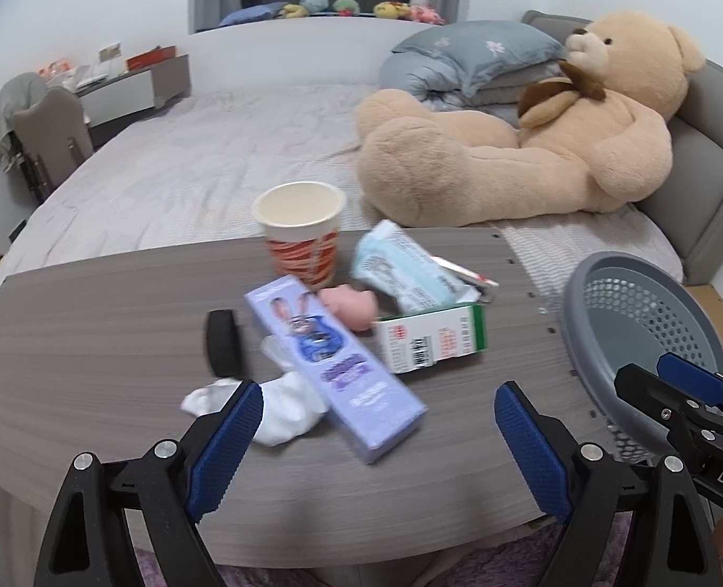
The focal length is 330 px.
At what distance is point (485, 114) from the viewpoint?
736mm

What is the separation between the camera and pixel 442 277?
0.26 m

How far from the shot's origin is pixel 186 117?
3.461 ft

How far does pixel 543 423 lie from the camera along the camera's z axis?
0.08 meters

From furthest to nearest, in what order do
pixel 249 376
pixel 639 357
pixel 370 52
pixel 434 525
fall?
pixel 370 52
pixel 639 357
pixel 249 376
pixel 434 525

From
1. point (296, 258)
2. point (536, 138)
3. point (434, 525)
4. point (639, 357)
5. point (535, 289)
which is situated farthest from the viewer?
point (536, 138)

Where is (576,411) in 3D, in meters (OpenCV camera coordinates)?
(0.172, 0.096, 0.207)

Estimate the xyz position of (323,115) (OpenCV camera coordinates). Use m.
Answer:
(-0.138, -0.611, 0.995)

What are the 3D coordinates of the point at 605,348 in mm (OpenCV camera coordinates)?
(376, 85, 393)

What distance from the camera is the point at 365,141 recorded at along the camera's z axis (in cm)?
44.3

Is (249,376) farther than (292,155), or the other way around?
(292,155)

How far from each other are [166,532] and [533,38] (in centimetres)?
133.1

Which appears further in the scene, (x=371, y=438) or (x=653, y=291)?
(x=653, y=291)

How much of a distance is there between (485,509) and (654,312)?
38.2 cm

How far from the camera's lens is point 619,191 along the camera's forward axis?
460mm

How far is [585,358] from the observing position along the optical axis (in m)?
0.22

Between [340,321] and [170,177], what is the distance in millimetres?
697

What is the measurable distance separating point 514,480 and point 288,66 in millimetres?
1823

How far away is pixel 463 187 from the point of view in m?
0.45

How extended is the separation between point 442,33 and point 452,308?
1.29m

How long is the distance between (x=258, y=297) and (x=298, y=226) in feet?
0.20

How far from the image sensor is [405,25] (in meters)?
1.23

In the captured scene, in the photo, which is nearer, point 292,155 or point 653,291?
point 653,291
